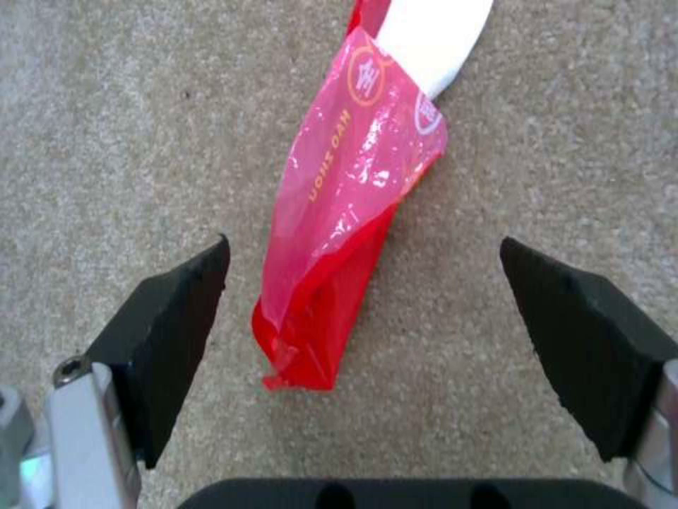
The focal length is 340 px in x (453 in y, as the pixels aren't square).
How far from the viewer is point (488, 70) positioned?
0.169 metres

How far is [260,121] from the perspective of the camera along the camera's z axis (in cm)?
20.4

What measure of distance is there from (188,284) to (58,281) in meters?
0.215

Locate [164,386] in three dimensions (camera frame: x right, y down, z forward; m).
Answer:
(-0.042, 0.024, 0.082)

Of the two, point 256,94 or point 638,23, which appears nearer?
point 638,23

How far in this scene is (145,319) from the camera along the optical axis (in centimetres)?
7.9

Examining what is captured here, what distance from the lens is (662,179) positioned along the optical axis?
5.63 inches

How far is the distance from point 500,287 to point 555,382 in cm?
6.3

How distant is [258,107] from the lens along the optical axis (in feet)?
0.674

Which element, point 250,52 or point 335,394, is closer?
point 335,394

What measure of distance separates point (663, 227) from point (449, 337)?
0.307ft

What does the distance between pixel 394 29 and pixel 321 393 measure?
0.140 m

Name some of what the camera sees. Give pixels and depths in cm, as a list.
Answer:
- wrapper (339,232): 13.7 cm

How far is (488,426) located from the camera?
0.152 m

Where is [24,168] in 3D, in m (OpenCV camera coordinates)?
(-0.247, -0.048, 0.264)

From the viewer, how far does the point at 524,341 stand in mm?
152

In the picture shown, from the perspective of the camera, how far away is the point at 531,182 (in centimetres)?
15.8

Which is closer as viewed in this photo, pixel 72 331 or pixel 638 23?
pixel 638 23
